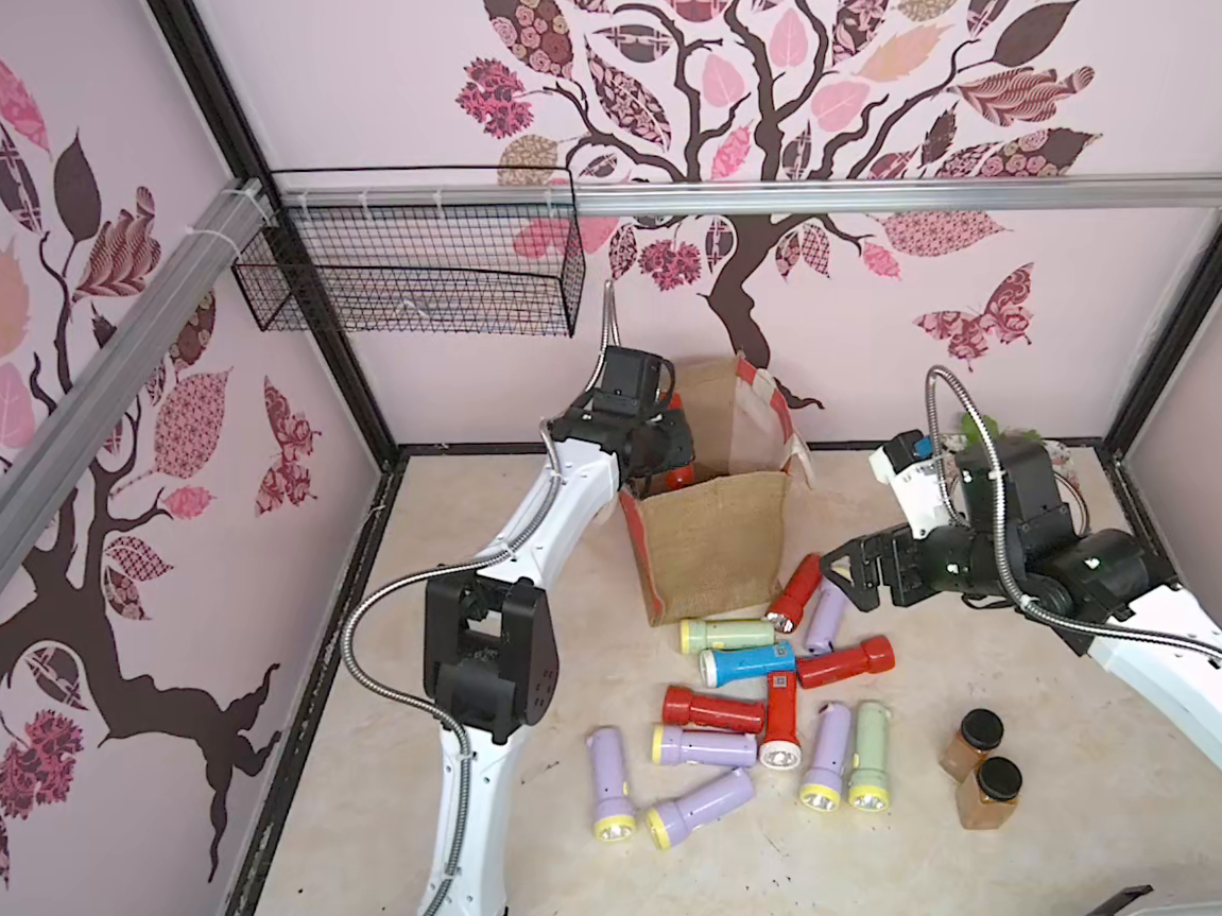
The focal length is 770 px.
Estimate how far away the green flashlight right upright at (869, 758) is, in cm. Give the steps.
Edges: (869, 702), (869, 815)
Real size ≈ 12.6 cm
Size in the image = 815 − 702 = 113 px
Distance from the camera = focal length × real size / size in the image = 770 × 12.6 / 113 = 85.9 cm
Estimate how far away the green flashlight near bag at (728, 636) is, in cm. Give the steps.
Edges: (681, 636), (776, 636)
Real size ≈ 12.2 cm
Size in the image = 776 − 681 = 95 px
Distance from the camera = focal length × real size / size in the image = 770 × 12.2 / 95 = 98.9 cm
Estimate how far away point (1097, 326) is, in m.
1.152
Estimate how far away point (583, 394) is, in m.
0.801
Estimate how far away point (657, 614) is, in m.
1.013
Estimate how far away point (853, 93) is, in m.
0.872
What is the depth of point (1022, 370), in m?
1.194
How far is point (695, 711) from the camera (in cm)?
91.6
